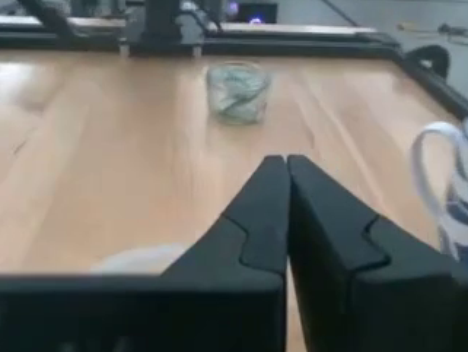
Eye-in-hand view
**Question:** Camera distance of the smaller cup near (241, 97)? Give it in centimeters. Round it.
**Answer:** 51 centimeters, roughly.

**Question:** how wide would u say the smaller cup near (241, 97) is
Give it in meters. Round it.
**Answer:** Roughly 0.07 meters.

